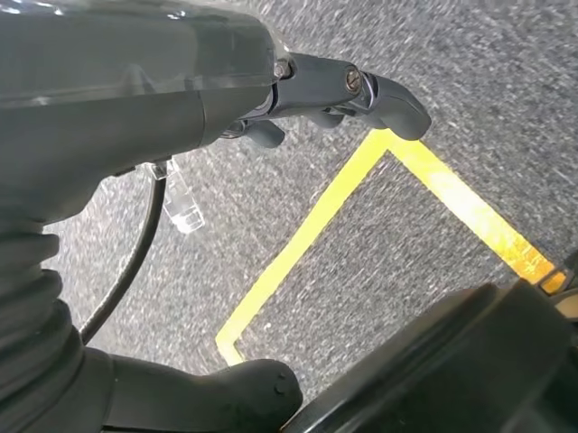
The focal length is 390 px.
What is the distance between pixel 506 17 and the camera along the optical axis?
0.29 meters

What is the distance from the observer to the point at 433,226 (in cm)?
34.0

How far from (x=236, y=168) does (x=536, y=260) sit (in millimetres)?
331

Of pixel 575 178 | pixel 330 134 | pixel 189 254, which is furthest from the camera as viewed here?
pixel 189 254

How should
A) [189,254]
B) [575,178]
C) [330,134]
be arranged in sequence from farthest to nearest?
[189,254], [330,134], [575,178]

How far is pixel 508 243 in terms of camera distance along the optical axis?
30.3 centimetres

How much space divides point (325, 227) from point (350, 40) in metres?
0.18

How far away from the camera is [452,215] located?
0.33 meters

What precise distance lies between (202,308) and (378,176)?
1.043ft

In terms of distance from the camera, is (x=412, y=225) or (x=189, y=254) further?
(x=189, y=254)

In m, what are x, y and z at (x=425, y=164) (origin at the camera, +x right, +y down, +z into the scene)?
(0.122, -0.046, 0.338)

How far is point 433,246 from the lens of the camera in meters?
0.34

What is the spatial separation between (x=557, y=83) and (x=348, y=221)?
0.695 ft

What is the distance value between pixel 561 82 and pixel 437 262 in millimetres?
172

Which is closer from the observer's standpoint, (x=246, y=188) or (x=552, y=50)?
(x=552, y=50)

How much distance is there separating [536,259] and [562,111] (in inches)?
4.50

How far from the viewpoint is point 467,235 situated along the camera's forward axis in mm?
323

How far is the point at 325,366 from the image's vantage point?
0.43 meters

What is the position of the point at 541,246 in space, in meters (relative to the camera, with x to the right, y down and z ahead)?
(0.199, 0.024, 0.289)

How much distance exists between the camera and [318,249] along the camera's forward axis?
16.50 inches

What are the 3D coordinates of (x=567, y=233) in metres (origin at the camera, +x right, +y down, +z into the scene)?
(0.211, 0.013, 0.277)

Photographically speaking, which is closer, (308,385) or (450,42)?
(450,42)

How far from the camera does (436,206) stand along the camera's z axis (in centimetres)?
33.7
